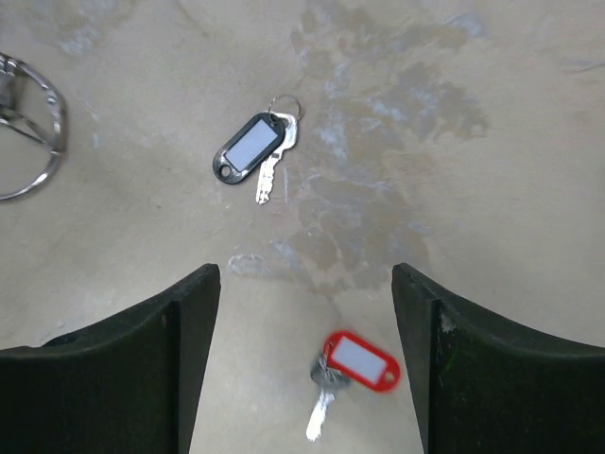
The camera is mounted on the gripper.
Input: need distance the black-tagged key at (255, 150) to the red-tagged key at (355, 364)
Output: Roughly 136mm.
Input: please estimate depth for the red-tagged key at (355, 364)
Output: Roughly 215mm.
Input: How far away from the viewer does the black-tagged key at (255, 150) sit?
Output: Roughly 214mm.
Input: What distance separates point (308, 397) from the camera?
Output: Roughly 217mm.
Input: At what distance from the camera does point (440, 192) appear?
Output: Roughly 215mm.
Input: Camera distance of point (366, 347)?
Output: Roughly 215mm.
Input: Depth reading at point (159, 30)?
Output: Roughly 215mm.
Input: Find the depth of point (549, 62).
Output: Roughly 214mm.
